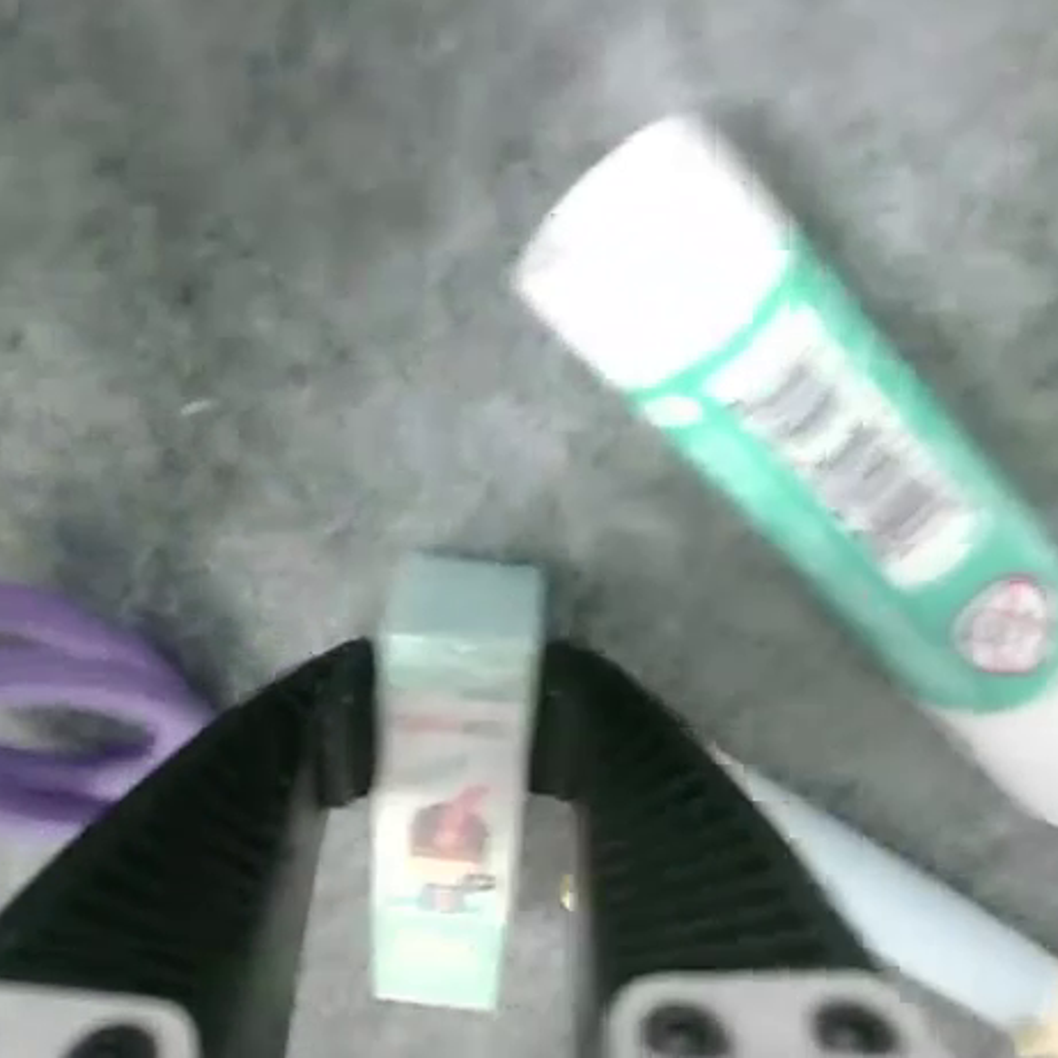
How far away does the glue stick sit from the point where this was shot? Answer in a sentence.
The depth is 110 mm.
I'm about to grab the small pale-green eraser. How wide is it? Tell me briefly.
Probably around 18 mm.
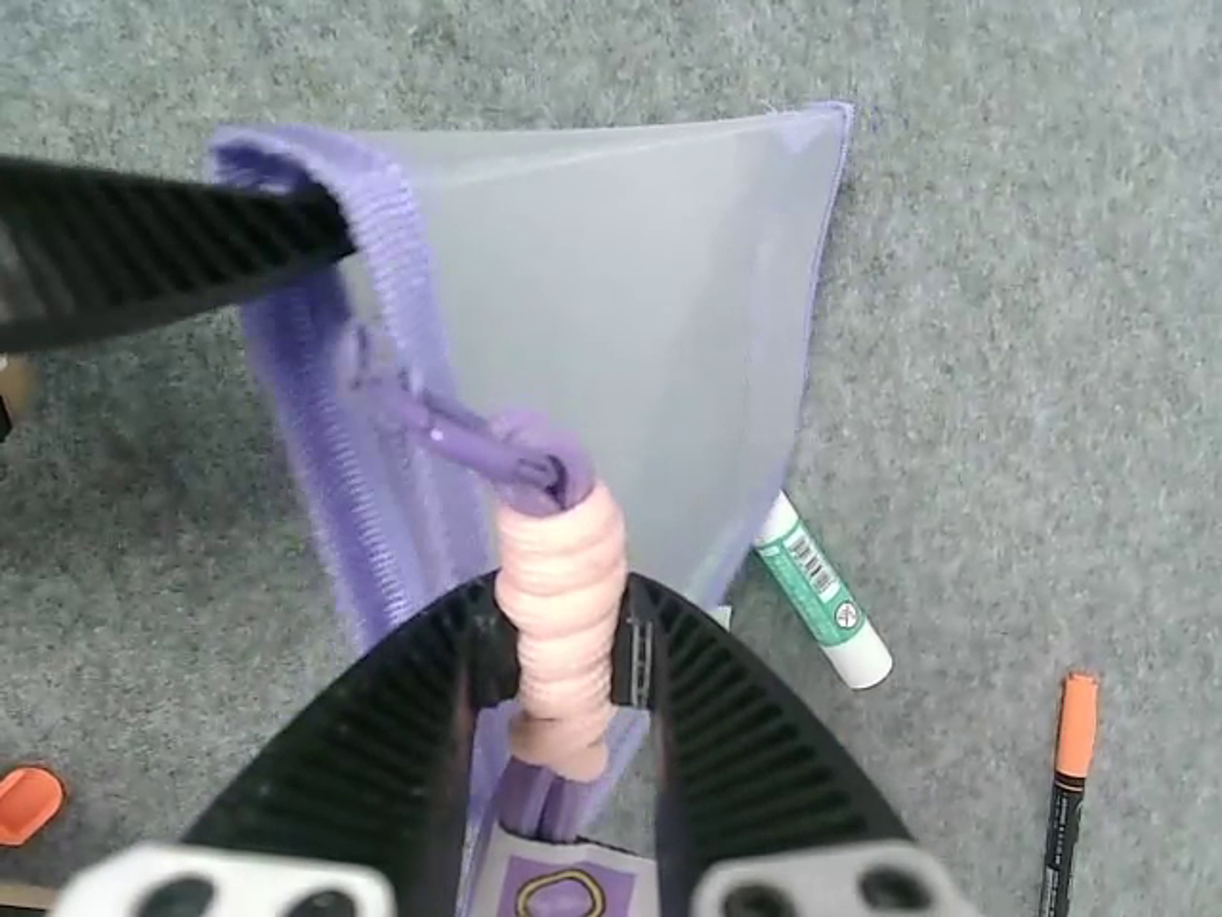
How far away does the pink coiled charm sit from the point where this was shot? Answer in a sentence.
The depth is 117 mm.
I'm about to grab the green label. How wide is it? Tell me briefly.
Probably around 19 mm.
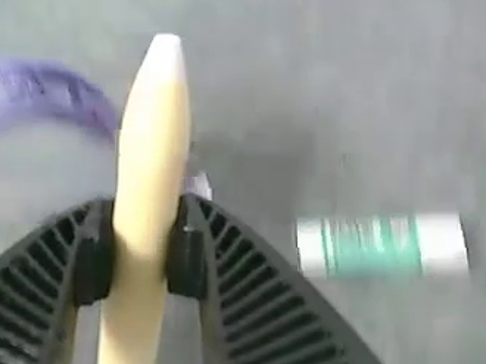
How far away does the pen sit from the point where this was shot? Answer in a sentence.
The depth is 118 mm.
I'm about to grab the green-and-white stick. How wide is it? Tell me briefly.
Probably around 31 mm.
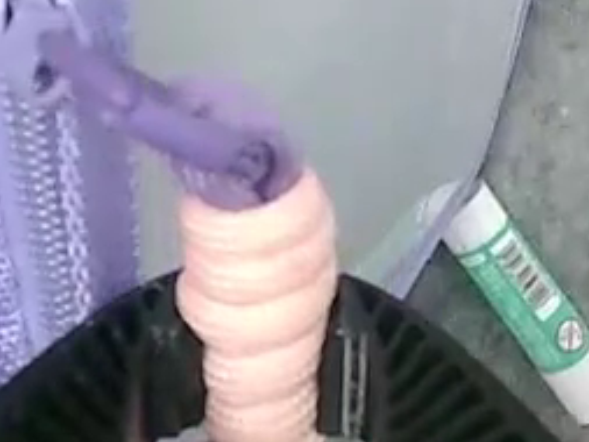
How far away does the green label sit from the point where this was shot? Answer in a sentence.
The depth is 318 mm.
